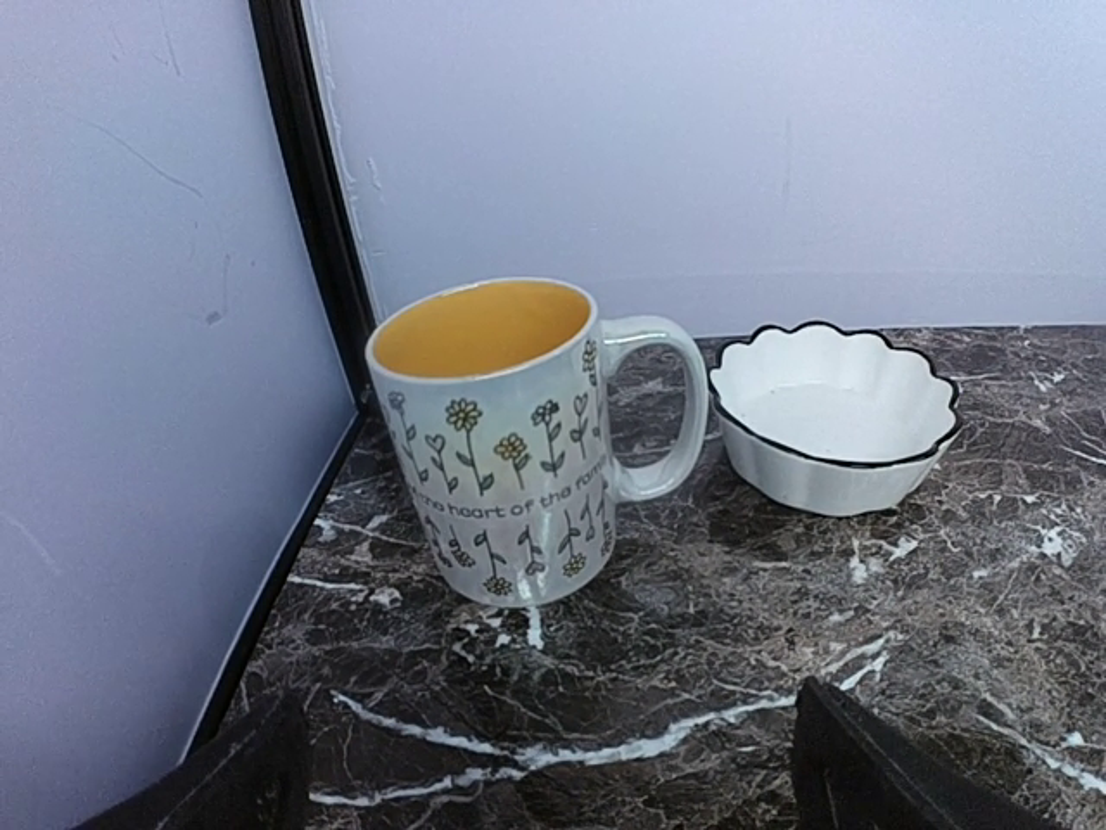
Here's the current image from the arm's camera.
- range to the white bowl near (839, 419) (mm): 312
- lens-to-mug near (474, 410) distance (mm): 188
- width across the mug near (474, 410) (mm): 126
